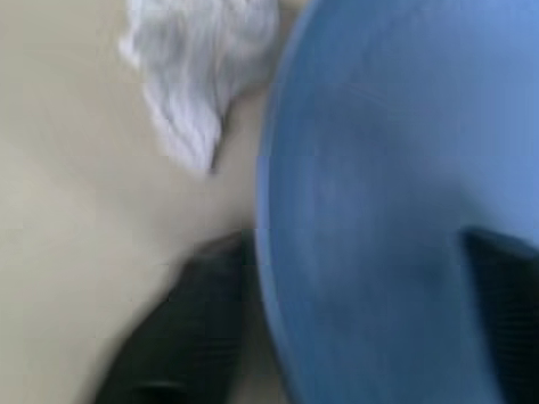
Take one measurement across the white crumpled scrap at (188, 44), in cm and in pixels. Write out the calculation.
Real size ≈ 4.0 cm
Edges: (125, 7), (256, 84)
Size in pixels = sqrt((256 - 125)^2 + (84 - 7)^2) = 152 px
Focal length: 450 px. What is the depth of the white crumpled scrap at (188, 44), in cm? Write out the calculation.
Depth = focal length * real size / size in pixels = 450 * 4.0 / 152 = 11.8 cm
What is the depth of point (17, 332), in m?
0.095
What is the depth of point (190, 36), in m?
0.110
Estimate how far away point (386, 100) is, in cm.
11.5
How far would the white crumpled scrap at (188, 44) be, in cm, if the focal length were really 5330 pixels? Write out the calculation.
Depth = focal length * real size / size in pixels = 5330 * 4.0 / 152 = 140.3 cm
